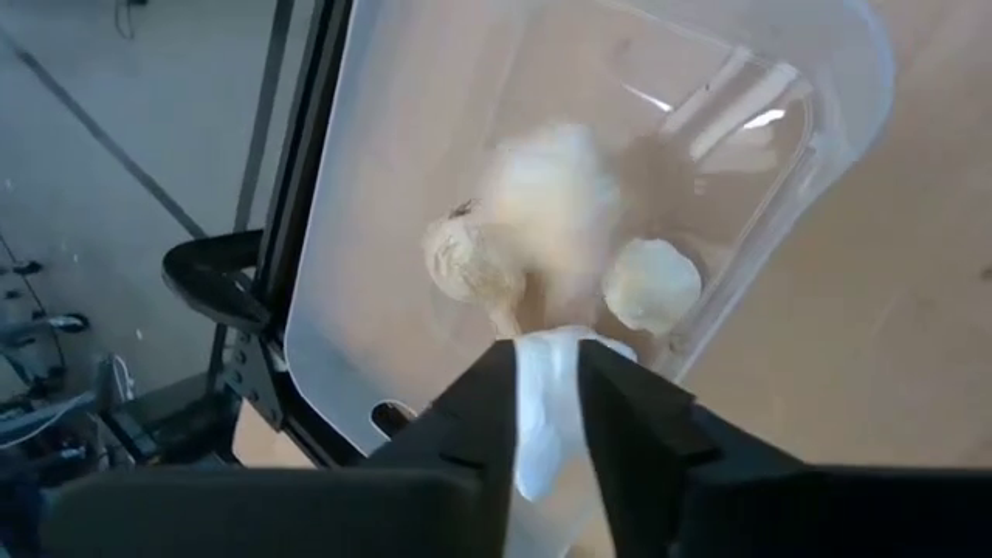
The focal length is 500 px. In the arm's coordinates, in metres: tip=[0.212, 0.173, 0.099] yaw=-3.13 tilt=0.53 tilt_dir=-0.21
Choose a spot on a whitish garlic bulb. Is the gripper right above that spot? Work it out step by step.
Whitish garlic bulb: pixel (653, 281)
Spot straight below the gripper: (652, 282)
Offset right in the picture ≈ 0.000 m
Offset up in the picture ≈ 0.000 m
Picture right, in the arm's axes = (cos(yaw), sin(yaw)) = (cos(-3.13), sin(-3.13)) = (-1.000, -0.012)
Picture up, in the arm's axes = (-sin(yaw), cos(yaw)) = (0.012, -1.000)
Move = offset right · picture right + offset up · picture up = 0.000 · (-1.000, -0.012) + 0.000 · (0.012, -1.000) = (0.000, 0.000) m
New position = tip + move = (0.212, 0.173) + (0.000, 0.000) = (0.212, 0.173) m
Length of the move = √(0.000² + 0.000²) = 0.000 m
Lined up (within 0.02 m)? 0.000 < 0.02, so yes
